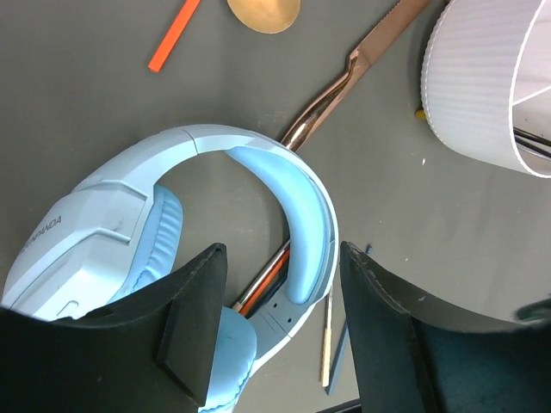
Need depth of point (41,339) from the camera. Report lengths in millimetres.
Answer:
42 millimetres.
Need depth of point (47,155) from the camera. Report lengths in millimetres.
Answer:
201 millimetres.
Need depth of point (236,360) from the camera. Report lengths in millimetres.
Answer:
218 millimetres.
